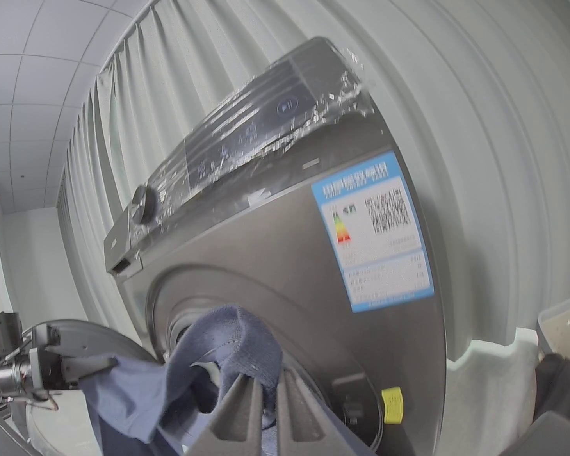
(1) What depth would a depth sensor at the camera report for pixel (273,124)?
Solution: Roughly 0.158 m
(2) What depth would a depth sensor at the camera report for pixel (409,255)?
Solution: Roughly 0.135 m
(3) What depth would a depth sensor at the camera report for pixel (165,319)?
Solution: Roughly 0.308 m
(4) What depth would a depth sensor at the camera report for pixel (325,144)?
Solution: Roughly 0.151 m
